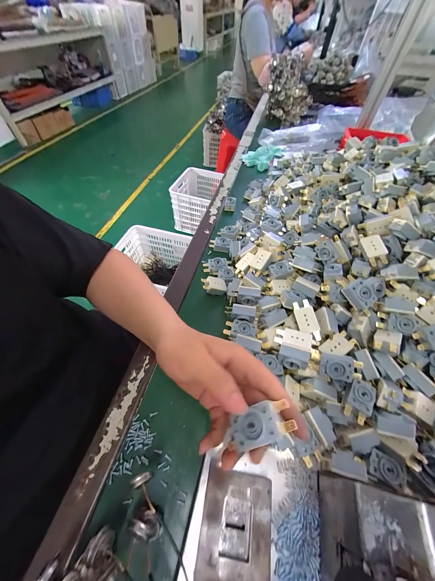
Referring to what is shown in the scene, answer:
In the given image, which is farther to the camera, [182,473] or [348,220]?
[348,220]

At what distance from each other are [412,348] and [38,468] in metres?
0.456

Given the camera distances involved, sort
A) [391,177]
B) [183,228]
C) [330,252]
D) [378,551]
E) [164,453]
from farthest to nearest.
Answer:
[183,228], [391,177], [330,252], [164,453], [378,551]

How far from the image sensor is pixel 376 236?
13.49 inches

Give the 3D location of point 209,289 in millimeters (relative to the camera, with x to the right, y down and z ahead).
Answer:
(-13, -2, 386)

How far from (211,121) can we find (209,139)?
19.3cm

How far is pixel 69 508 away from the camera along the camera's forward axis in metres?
0.234

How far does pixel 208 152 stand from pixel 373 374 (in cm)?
257.4

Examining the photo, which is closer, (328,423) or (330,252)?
(328,423)

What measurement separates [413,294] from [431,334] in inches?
2.57

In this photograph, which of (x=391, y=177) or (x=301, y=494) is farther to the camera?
(x=391, y=177)

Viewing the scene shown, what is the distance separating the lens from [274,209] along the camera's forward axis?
0.510 m

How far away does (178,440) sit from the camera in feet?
0.902

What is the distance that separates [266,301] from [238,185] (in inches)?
17.53

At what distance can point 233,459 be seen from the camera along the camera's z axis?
172 millimetres

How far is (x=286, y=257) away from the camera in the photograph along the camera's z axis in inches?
15.52

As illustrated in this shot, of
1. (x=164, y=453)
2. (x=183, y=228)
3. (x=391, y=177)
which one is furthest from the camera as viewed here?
(x=183, y=228)

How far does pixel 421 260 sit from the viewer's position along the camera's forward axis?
316 millimetres

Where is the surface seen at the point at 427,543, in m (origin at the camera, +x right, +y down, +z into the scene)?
(0.159, 0.191, 0.165)

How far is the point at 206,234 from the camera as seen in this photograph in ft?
1.698

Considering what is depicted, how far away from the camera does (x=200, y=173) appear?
1716 mm

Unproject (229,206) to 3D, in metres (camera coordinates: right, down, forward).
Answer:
(0.032, -0.219, 0.571)

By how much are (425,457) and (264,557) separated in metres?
0.196
